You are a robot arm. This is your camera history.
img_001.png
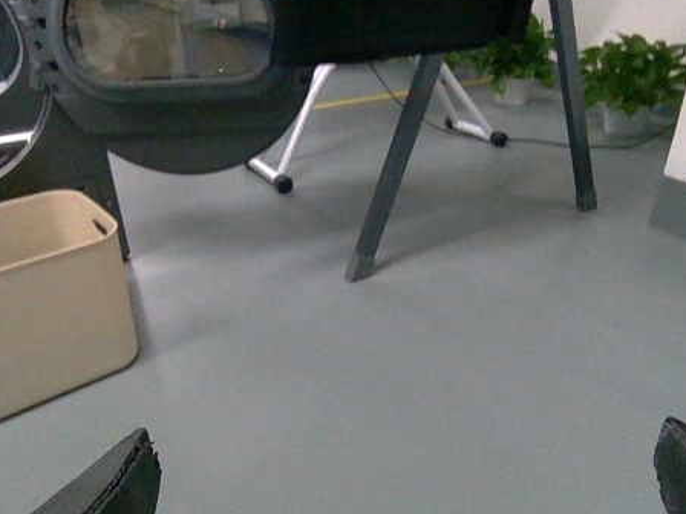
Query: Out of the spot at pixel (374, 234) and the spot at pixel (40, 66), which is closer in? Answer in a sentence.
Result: Between the spot at pixel (374, 234) and the spot at pixel (40, 66), the one closer to the camera is the spot at pixel (40, 66).
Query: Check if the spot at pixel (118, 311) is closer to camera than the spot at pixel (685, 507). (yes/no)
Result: No.
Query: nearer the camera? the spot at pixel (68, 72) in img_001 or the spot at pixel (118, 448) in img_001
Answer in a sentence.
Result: Out of the spot at pixel (68, 72) in img_001 and the spot at pixel (118, 448) in img_001, closest to the camera is the spot at pixel (118, 448) in img_001.
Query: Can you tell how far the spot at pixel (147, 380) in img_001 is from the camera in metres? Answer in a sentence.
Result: The picture puts the spot at pixel (147, 380) in img_001 at a depth of 0.964 m.
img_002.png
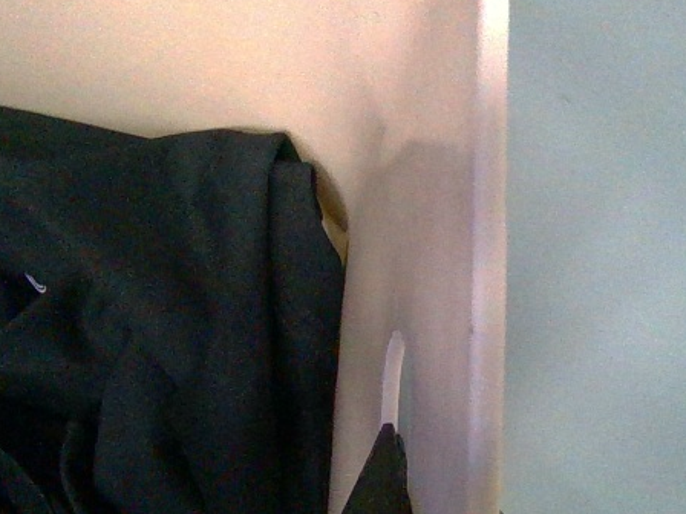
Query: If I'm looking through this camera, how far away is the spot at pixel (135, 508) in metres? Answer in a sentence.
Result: The distance between the lens and the spot at pixel (135, 508) is 0.181 m.
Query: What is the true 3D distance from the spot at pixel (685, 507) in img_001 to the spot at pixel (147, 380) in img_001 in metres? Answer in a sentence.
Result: In the real scene, the spot at pixel (685, 507) in img_001 and the spot at pixel (147, 380) in img_001 are separated by 0.961 m, point to point.
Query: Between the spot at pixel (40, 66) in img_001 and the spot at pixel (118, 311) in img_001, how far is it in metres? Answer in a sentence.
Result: A string stretched from the spot at pixel (118, 311) in img_001 to the spot at pixel (40, 66) in img_001 would measure 0.412 m.
